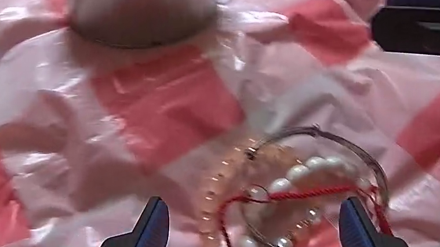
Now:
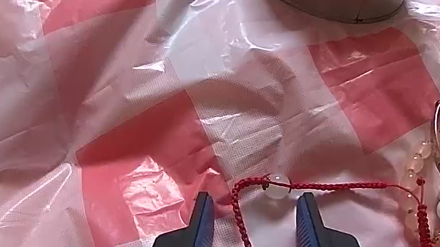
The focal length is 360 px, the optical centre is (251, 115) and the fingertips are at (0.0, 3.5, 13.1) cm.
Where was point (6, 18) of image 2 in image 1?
out of view
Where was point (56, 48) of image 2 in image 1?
out of view
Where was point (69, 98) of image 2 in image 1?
out of view
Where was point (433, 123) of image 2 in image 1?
[232, 136]
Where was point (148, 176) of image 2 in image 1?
out of view
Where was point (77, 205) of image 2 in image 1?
out of view
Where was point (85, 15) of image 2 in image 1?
out of view
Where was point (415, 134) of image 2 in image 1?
[208, 148]
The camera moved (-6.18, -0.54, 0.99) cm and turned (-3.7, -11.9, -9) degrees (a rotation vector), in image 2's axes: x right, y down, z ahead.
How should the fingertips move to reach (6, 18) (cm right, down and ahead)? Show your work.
Same point in image 1: out of view, so can't triangulate
Depth by eye ≈ 13.5 cm
Right of the camera ≈ -11.4 cm
Down from the camera ≈ -4.5 cm
Offset = (right, down, depth) - fingertips = (-11.4, -4.5, 13.5) - (0.0, 3.5, 13.1) = (-11.4, -8.0, 0.4) cm
Is that point where the fingertips would close? no
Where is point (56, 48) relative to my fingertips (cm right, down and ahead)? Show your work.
Same point in image 1: out of view, so can't triangulate
Depth by eye ≈ 13.7 cm
Right of the camera ≈ -8.4 cm
Down from the camera ≈ -2.9 cm
Offset = (right, down, depth) - fingertips = (-8.4, -2.9, 13.7) - (0.0, 3.5, 13.1) = (-8.4, -6.4, 0.6) cm
Is that point where the fingertips would close? no
